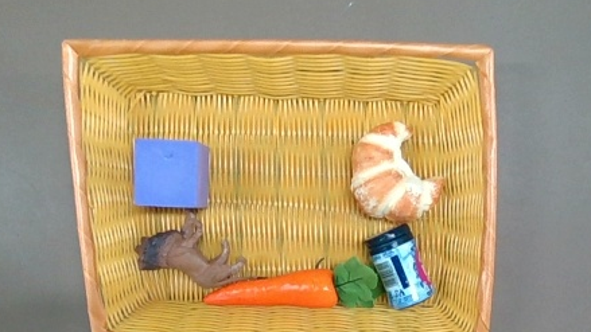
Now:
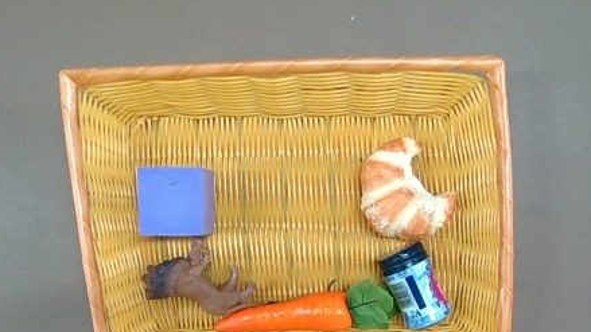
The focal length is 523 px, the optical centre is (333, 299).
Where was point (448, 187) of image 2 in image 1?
[436, 172]
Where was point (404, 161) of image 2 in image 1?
[394, 145]
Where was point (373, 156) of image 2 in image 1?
[364, 138]
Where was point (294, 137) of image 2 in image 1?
[288, 118]
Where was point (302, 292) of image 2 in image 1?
[290, 269]
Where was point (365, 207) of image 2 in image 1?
[354, 188]
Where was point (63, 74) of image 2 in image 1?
[66, 44]
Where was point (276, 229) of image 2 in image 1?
[268, 206]
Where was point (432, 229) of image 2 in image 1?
[419, 211]
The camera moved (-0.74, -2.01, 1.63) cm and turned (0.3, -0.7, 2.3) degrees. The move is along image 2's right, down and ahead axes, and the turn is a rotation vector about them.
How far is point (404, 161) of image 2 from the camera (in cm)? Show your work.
Match in image 1: (394, 145)
Lens distortion: small
Corrected for the turn = (394, 145) rotated by (-0.3, 0.7, -2.3) degrees = (394, 145)
Parallax in y = 145 − 161 = -16 px
Pixels from centre = 145 − 299 = -154 px
Depth = (focal length × move down − pixels from centre × move ahead) / parallax = (523 × (-2.01) − (-154) × 1.63) / (-16) = (-1051.23 − (-251.02)) / (-16) = -800.21 / (-16) = 50.0 cm
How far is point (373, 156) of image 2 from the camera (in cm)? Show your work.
Match in image 1: (364, 138)
Lens distortion: small
Corrected for the turn = (364, 138) rotated by (-0.3, 0.7, -2.3) degrees = (364, 140)
Parallax in y = 140 − 156 = -16 px
Pixels from centre = 140 − 299 = -159 px
Depth = (focal length × move down − pixels from centre × move ahead) / parallax = (523 × (-2.01) − (-159) × 1.63) / (-16) = (-1051.23 − (-259.17)) / (-16) = -792.06 / (-16) = 49.5 cm
